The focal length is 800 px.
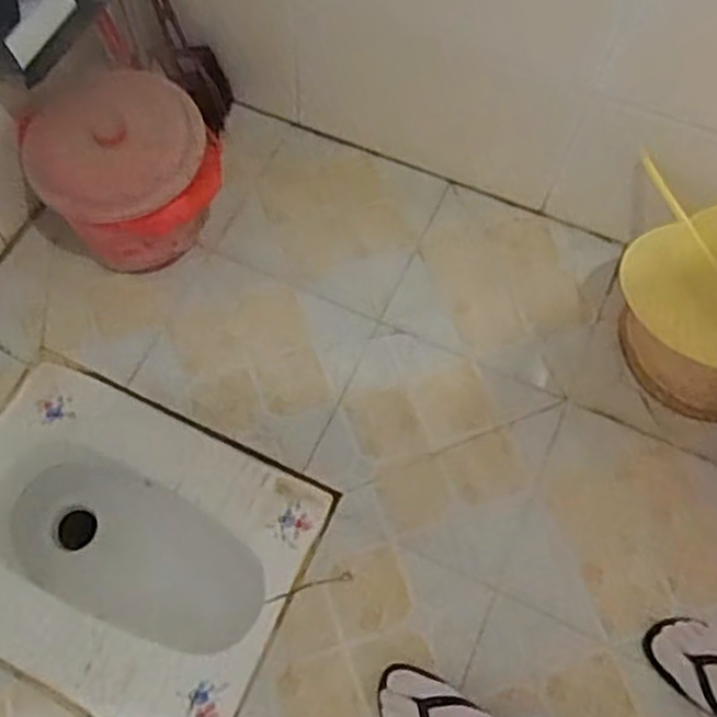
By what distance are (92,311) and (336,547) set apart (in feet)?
1.654

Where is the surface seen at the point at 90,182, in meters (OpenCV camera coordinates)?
(-0.357, -0.235, 1.034)

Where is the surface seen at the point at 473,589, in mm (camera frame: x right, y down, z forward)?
(147, 300, 1078)

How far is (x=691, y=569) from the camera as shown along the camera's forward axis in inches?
43.25

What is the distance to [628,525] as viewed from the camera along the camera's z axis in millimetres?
1130

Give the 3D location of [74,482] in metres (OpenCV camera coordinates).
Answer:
(-0.463, 0.202, 1.280)

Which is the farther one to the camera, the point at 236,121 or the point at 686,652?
the point at 236,121

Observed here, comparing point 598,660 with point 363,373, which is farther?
point 363,373

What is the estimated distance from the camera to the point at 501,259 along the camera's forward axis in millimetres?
1282

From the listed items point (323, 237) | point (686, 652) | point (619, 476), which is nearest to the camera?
point (686, 652)

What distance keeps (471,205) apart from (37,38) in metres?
0.703

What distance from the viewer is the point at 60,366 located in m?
1.168

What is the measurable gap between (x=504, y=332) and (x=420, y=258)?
0.571 ft

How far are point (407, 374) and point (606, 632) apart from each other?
0.423 m

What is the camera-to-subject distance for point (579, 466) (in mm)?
1166

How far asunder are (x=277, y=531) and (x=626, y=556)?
46.5cm

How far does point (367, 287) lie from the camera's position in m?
1.234

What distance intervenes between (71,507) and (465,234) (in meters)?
0.775

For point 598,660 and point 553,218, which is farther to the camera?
point 553,218

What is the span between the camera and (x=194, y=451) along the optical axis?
113.8 cm

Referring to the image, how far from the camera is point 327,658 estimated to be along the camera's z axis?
1.018 meters

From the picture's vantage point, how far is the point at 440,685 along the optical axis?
985 millimetres

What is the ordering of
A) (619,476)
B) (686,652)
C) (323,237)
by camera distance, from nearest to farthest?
(686,652) → (619,476) → (323,237)
